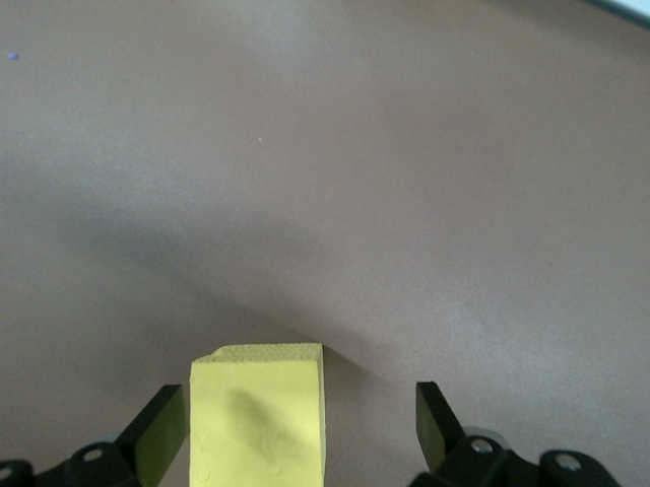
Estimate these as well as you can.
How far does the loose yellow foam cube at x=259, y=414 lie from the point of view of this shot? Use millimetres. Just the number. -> 175
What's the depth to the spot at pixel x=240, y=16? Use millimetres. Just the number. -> 258
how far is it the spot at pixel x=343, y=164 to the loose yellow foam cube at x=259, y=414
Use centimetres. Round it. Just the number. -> 15
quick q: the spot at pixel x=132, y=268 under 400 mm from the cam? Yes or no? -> Yes.
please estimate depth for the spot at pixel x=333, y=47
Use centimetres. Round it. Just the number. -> 25
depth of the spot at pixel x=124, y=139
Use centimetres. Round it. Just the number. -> 25
